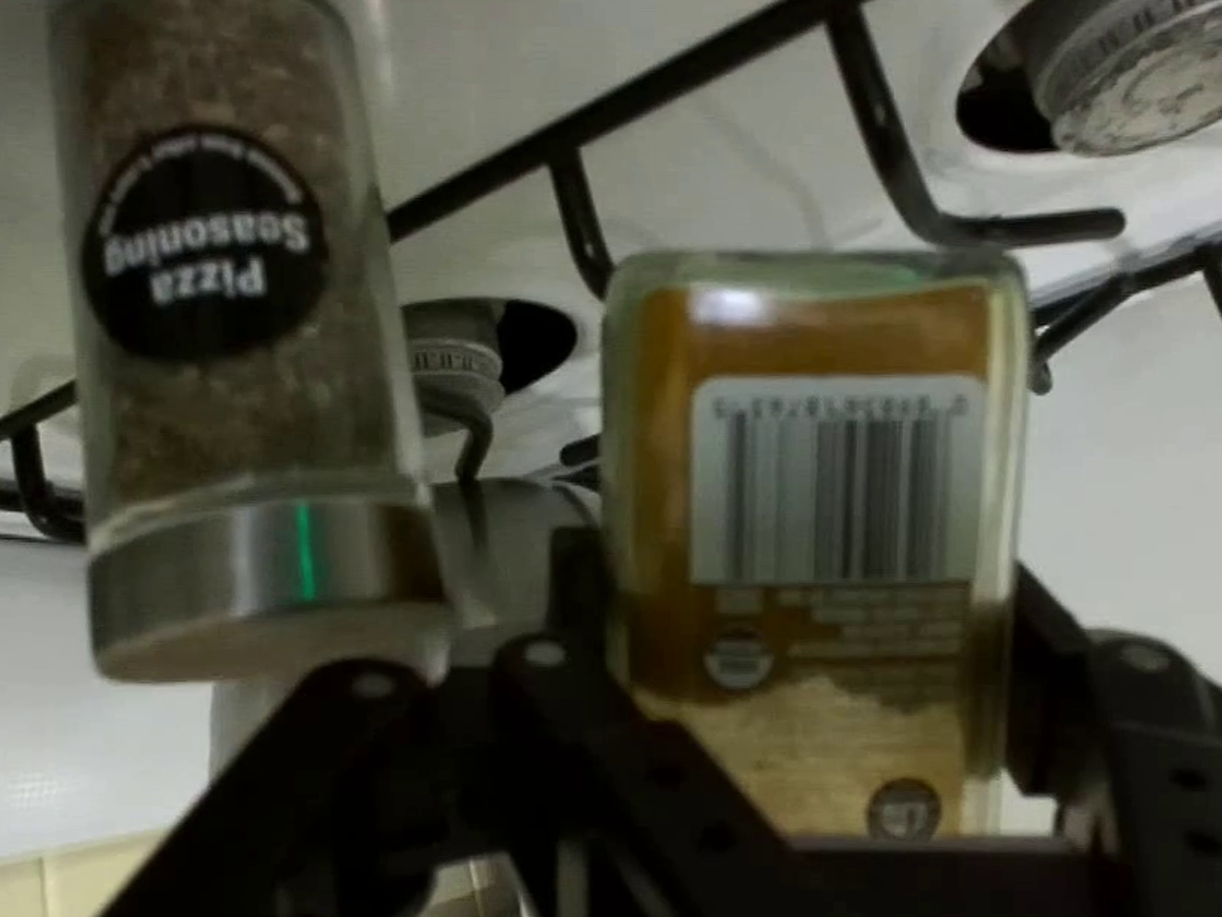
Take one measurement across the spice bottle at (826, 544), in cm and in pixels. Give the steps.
Physical size ~ 5.1 cm
Opposite edges: (605, 541), (1015, 547)
Apparent size = sqrt((1015 - 605)**2 + (547 - 541)**2) = 410 px
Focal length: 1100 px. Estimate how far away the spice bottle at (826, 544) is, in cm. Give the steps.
Distance = focal length * physical size / apparent size = 1100 * 5.1 / 410 = 13.7 cm
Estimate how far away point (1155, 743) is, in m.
0.10
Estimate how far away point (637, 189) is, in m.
0.26
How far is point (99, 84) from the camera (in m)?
0.14
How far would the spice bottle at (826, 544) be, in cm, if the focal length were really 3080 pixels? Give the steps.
Distance = focal length * physical size / apparent size = 3080 * 5.1 / 410 = 38.3 cm
